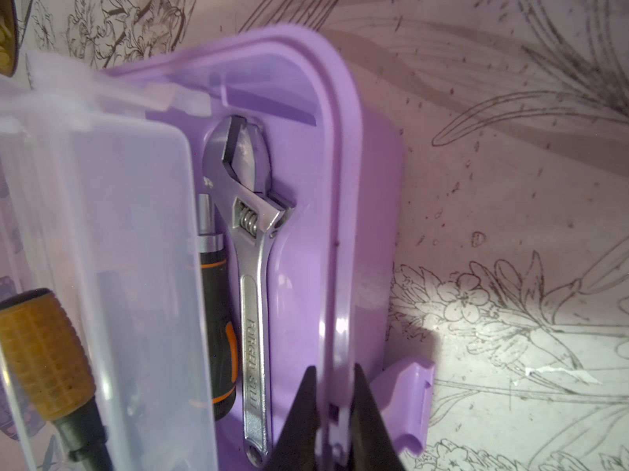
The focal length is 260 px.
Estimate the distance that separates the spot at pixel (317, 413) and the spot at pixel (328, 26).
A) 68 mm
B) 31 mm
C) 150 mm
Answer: C
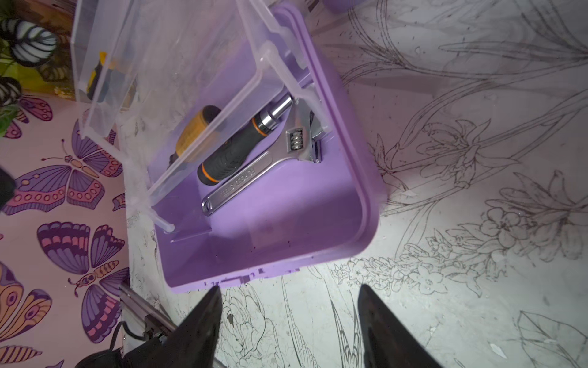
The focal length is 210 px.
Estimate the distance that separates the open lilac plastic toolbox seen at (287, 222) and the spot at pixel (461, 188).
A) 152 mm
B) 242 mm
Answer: A
